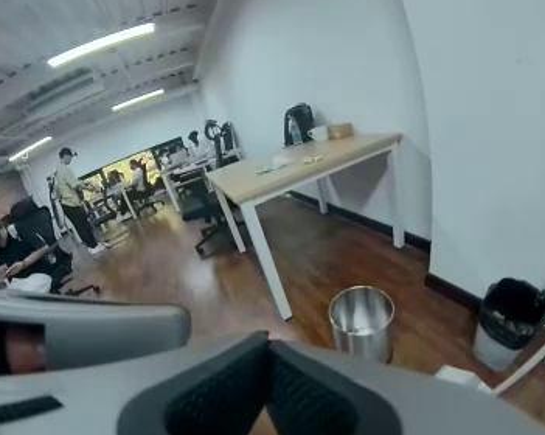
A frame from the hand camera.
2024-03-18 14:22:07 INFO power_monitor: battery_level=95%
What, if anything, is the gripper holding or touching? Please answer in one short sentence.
The gripper does not appear to be holding or touching anything.
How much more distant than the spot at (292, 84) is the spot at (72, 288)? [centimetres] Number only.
42
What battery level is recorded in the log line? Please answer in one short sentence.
The recorded battery level is 95%.
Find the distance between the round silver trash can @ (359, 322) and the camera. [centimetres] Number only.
97
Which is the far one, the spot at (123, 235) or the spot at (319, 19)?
spot at (123, 235)
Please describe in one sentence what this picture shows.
The picture shows a wide-angle view of an office with a wooden floor, a light wood-topped table, waste bins and several people in the background, with part of a gripper in the foreground.
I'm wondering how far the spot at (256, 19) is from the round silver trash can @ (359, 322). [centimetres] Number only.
264
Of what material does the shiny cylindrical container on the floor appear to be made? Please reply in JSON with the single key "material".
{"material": "metal"}
